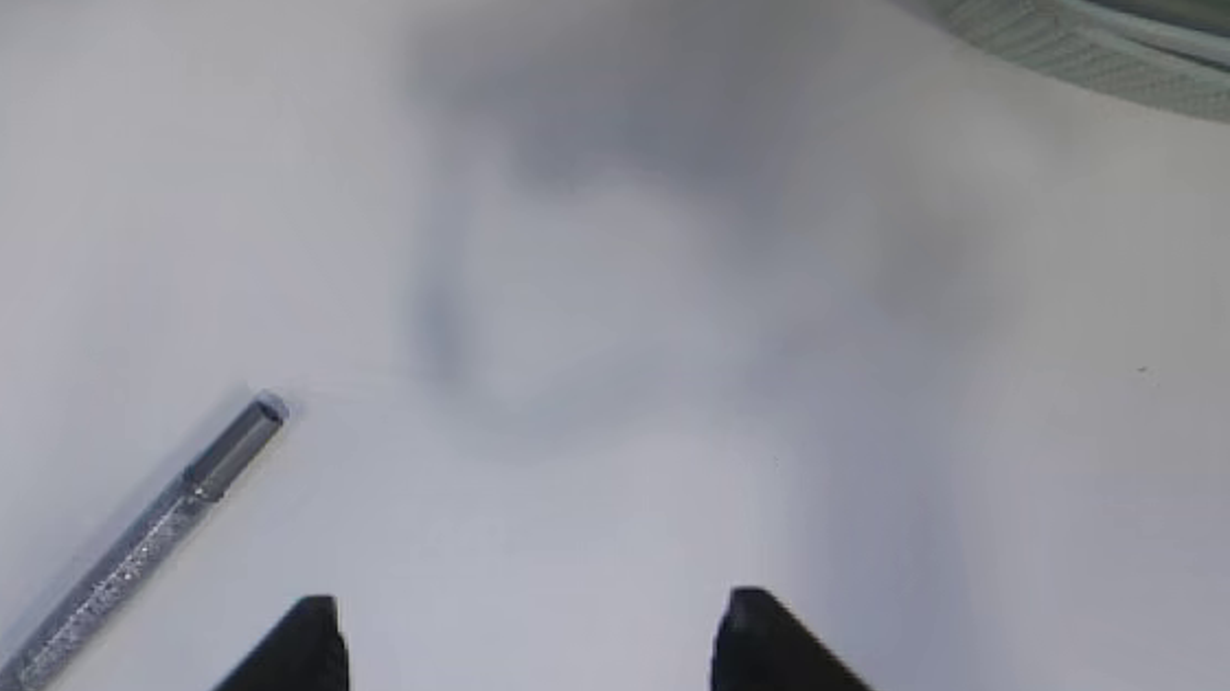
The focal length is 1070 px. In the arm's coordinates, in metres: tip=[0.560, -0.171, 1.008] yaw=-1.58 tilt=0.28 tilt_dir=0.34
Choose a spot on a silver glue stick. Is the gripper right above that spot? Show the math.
Silver glue stick: pixel (137, 553)
Spot straight below the gripper: (577, 368)
Error right in the picture ≈ -0.135 m
Error up in the picture ≈ -0.057 m
Picture right, in the arm's axes = (cos(yaw), sin(yaw)) = (cos(-1.58), sin(-1.58)) = (-0.009, -1.000)
Picture up, in the arm's axes = (-sin(yaw), cos(yaw)) = (1.000, -0.009)
Move = error right * picture right + error up * picture up = -0.135 * (-0.009, -1.000) + (-0.057) * (1.000, -0.009) = (-0.056, 0.136) m
New position = tip + move = (0.560, -0.171) + (-0.056, 0.136) = (0.504, -0.035) m
Length of the move = sqrt((-0.056)^2 + 0.136^2) = 0.147 m
Lined up (within 0.02 m)? 0.147 >= 0.02, so no
